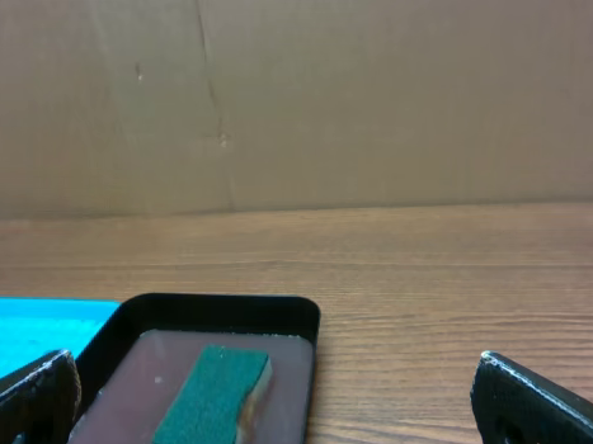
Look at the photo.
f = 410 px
Q: I need to know which is nearer the camera, the basin at x=125, y=327 or the point at x=188, y=239.
1: the basin at x=125, y=327 2: the point at x=188, y=239
A: 1
Q: At what distance from the camera does the point at x=337, y=308 appear?
1: 16 inches 2: 11 inches
A: 1
Q: Any idea how far the basin at x=125, y=327 is from the point at x=188, y=239?
1: 9 inches 2: 4 inches
A: 1
Q: At what distance from the camera does the point at x=99, y=298 appear?
1: 18 inches 2: 32 inches
A: 1
Q: the depth at the point at x=393, y=322?
1: 27 inches 2: 15 inches
A: 2
